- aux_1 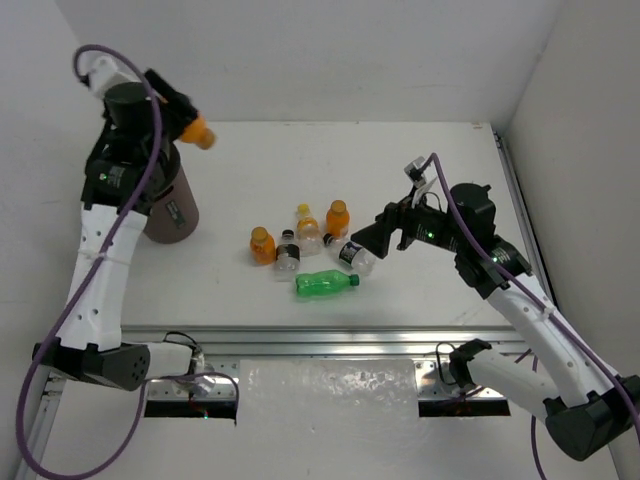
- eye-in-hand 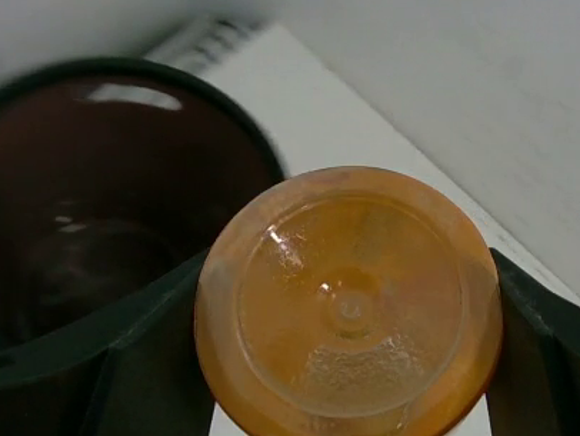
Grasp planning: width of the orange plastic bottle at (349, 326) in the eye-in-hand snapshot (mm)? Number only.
59
